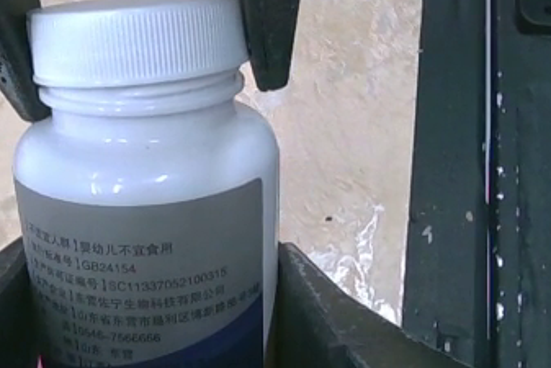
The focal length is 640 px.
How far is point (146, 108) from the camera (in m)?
0.102
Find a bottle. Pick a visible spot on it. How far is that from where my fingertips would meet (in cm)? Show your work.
Where the fingertips would meet: pixel (158, 256), depth ≈ 14.8 cm
Bottle: pixel (147, 170), depth ≈ 10.3 cm
Forward = object depth − fingertip depth = 10.3 − 14.8 = -4.5 cm
Right of the fingertips ≈ 0.1 cm
Down from the fingertips ≈ -2.1 cm
Total distance = √(forward² + right² + down²) = √((-4.5)² + 0.1² + (-2.1)²) = 5.0 cm
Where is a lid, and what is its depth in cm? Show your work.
Position in the image: (134, 40)
Edges: (32, 48), (242, 32)
Apparent span = √((242 − 32)² + (48 − 32)²) = 211 px
Actual span ≈ 3.5 cm
Depth = focal length × actual span / apparent span = 640 × 3.5 / 211 = 10.6 cm
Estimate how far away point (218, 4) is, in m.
0.105
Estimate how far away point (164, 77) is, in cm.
10.0
